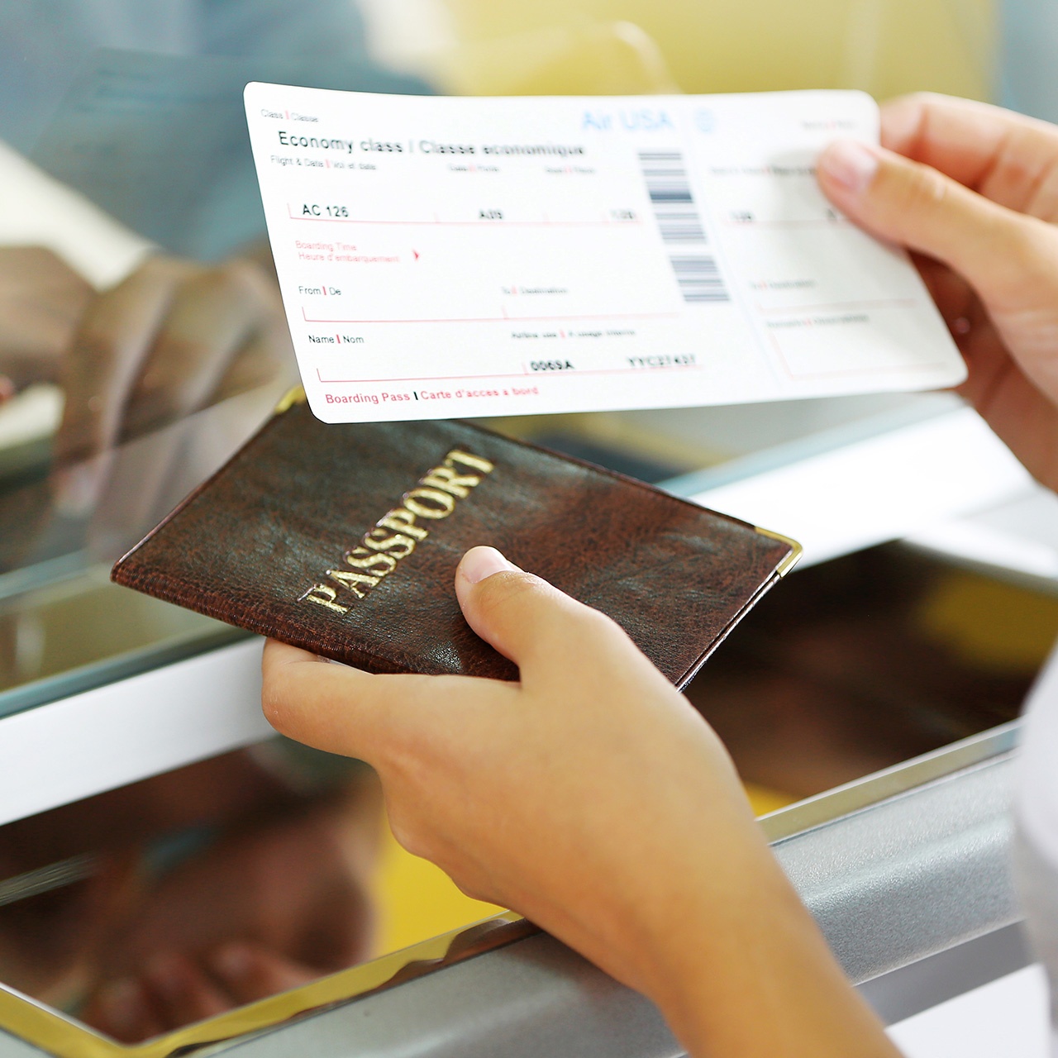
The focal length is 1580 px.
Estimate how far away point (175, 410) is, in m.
0.441
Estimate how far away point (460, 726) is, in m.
0.309
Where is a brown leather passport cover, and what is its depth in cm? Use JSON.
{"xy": [407, 540], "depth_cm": 35.8}
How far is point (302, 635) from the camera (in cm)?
33.6
